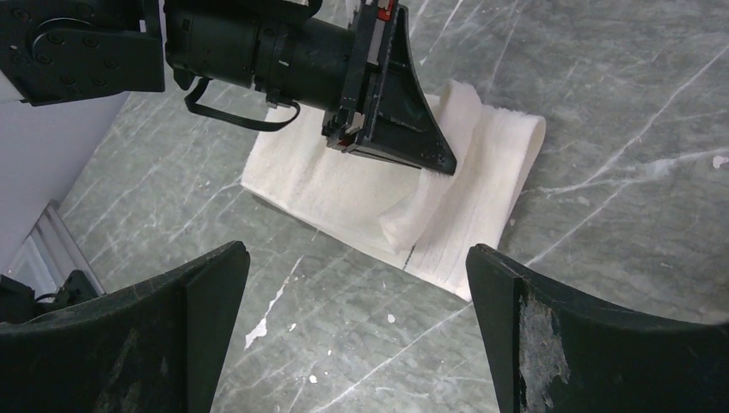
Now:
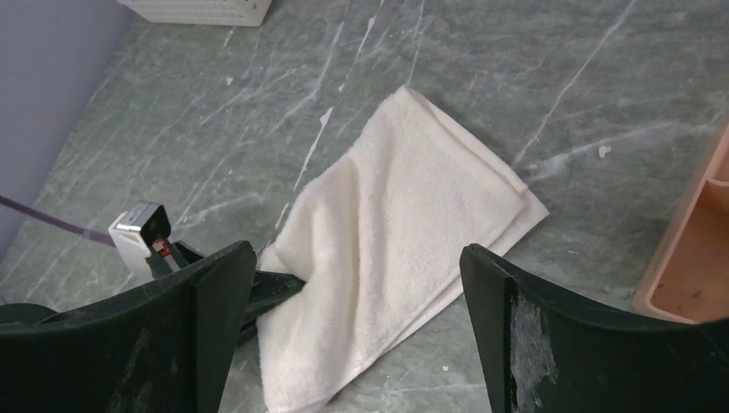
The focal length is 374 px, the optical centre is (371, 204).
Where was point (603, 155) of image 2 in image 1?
[717, 165]
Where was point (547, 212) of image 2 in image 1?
[638, 219]
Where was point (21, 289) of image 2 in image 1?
[84, 222]
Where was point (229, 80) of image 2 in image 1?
hidden
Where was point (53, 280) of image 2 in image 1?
[114, 217]
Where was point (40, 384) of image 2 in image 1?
on the gripper
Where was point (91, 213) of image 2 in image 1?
[153, 159]
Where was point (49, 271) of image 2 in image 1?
[110, 209]
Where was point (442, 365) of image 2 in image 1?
hidden
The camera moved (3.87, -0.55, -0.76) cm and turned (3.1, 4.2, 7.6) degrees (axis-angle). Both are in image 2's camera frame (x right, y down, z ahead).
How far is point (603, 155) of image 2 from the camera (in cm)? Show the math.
In image 1: (717, 165)
Lens distortion: small
With the camera's turn undone = (717, 165) rotated by (-3.1, -4.2, -7.6) degrees = (661, 146)
Shift in x = 661 - 603 = 58 px
Pixels from centre = 661 - 371 = 290 px
Depth = (focal length * move right - pixels from centre * move ahead) / shift = (374 * 3.87 - 290 * (-0.76)) / 58 = (1447.38 - (-220.4)) / 58 = 1667.78 / 58 = 28.8 cm
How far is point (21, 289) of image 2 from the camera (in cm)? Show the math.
In image 1: (84, 222)
Lens distortion: small
With the camera's turn undone = (84, 222) rotated by (-3.1, -4.2, -7.6) degrees = (42, 286)
Shift in x = 42 - 21 = 21 px
Pixels from centre = 42 - 371 = -329 px
Depth = (focal length * move right - pixels from centre * move ahead) / shift = (374 * 3.87 - (-329) * (-0.76)) / 21 = (1447.38 - 250.04) / 21 = 1197.34 / 21 = 57.0 cm
